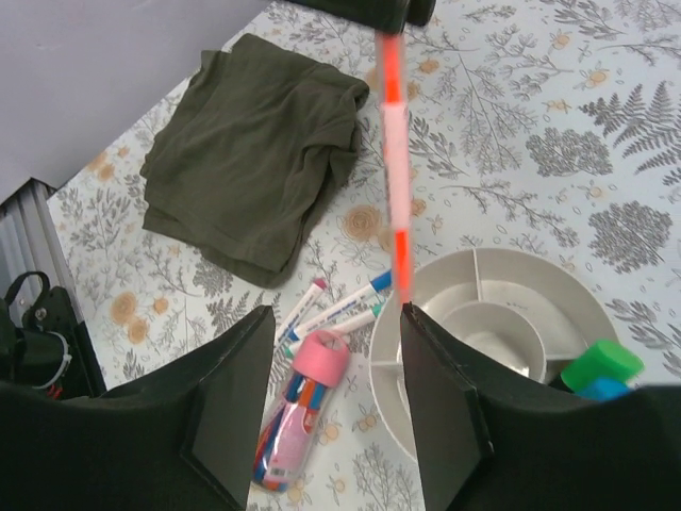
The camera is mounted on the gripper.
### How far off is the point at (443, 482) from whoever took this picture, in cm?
~9cm

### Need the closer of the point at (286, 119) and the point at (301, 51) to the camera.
the point at (286, 119)

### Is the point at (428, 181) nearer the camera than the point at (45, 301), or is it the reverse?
the point at (428, 181)

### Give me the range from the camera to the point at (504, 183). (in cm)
~39cm

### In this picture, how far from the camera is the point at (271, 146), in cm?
~46cm

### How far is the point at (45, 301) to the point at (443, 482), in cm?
~59cm

